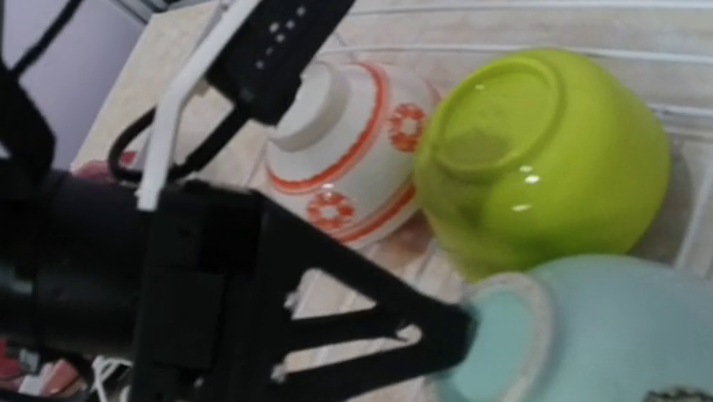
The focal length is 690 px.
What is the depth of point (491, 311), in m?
0.214
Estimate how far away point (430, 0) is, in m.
0.439
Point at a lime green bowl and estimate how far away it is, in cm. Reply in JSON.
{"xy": [543, 157], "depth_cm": 24.8}
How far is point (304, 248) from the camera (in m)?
0.188
